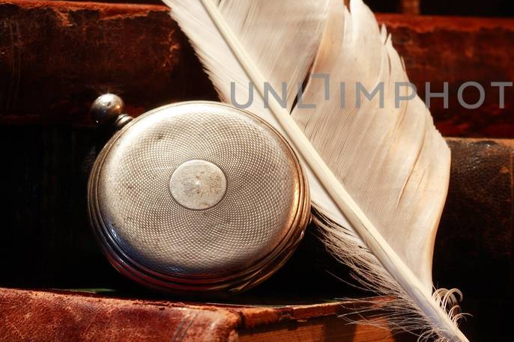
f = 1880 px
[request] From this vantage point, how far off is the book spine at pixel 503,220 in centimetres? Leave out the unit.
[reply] 47.4
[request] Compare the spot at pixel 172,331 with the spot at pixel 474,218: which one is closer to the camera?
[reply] spot at pixel 172,331
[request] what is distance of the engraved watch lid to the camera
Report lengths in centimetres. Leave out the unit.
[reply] 43.1
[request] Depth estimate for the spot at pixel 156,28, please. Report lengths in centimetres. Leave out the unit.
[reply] 48.4
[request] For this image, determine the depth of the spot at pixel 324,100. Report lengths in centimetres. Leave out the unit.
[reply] 46.6
